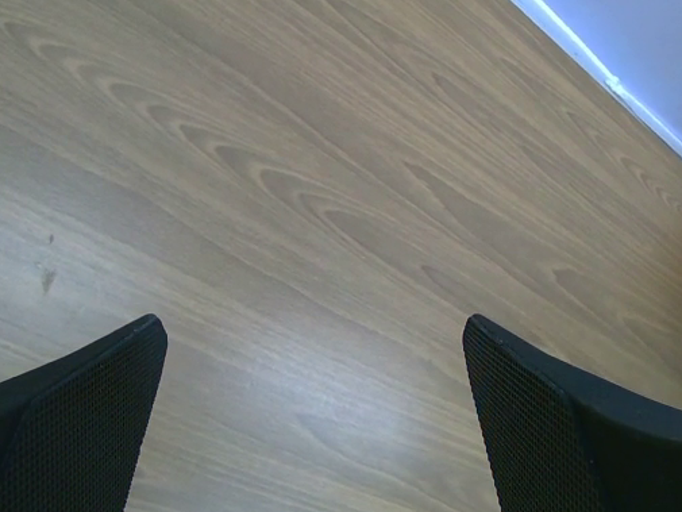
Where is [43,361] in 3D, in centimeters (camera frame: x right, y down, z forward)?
(-17.1, 6.1, 29.9)

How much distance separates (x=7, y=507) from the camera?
0.08 meters

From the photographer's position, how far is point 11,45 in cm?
31.6

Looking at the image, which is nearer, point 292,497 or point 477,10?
point 292,497

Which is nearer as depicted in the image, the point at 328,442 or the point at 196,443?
the point at 196,443

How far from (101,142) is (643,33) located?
54.4cm

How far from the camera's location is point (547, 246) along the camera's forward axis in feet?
1.67

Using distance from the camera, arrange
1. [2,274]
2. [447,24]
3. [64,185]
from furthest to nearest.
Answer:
[447,24] → [64,185] → [2,274]

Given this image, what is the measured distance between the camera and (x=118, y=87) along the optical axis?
34.2 centimetres

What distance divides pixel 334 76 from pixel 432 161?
4.35 inches

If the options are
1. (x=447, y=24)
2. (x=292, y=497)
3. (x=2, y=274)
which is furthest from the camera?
(x=447, y=24)

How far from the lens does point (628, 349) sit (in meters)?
0.55

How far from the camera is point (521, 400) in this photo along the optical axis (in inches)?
4.12

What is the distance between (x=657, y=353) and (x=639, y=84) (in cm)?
30.4

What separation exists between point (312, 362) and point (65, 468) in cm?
28.7

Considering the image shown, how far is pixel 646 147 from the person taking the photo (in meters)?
0.61

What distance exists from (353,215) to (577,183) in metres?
0.27

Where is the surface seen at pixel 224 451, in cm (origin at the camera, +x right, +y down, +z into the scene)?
(-7.5, 12.7, 33.9)

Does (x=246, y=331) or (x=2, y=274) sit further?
(x=246, y=331)

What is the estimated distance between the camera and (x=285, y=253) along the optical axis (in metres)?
0.38

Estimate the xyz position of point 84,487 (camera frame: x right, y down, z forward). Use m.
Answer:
(-0.050, 0.045, 0.101)

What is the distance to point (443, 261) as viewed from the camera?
447 mm

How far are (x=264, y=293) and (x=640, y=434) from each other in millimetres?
315
